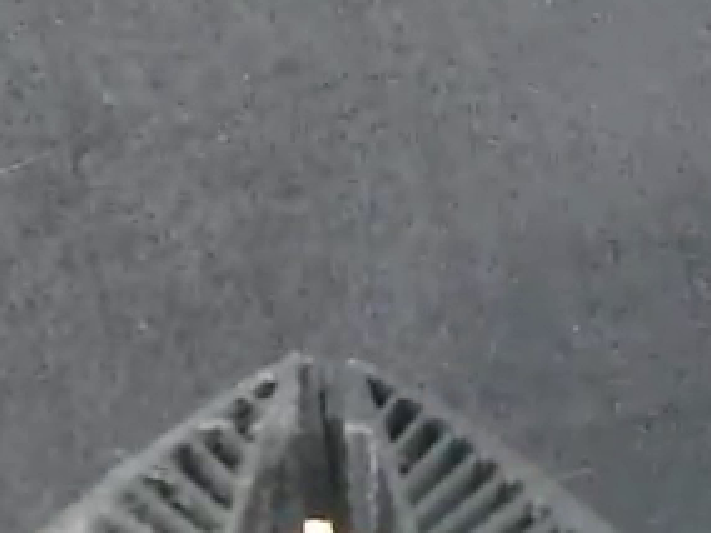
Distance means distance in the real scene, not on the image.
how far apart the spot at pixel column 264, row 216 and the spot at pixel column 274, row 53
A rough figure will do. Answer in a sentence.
Measured point to point, the spot at pixel column 264, row 216 and the spot at pixel column 274, row 53 are 3 cm apart.
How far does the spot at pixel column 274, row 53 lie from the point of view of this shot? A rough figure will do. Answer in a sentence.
The range from the camera to the spot at pixel column 274, row 53 is 18 cm.
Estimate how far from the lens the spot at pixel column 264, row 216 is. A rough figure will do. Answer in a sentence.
The image puts the spot at pixel column 264, row 216 at a depth of 18 cm.
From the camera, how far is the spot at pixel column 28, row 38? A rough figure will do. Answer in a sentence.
From where the picture was taken, the spot at pixel column 28, row 38 is about 18 cm away.
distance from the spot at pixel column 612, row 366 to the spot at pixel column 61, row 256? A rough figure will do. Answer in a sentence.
The estimated distance from the spot at pixel column 61, row 256 to the spot at pixel column 612, row 366 is 9 cm.
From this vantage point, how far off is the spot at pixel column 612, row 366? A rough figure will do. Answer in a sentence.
Looking through the camera, the spot at pixel column 612, row 366 is about 17 cm away.
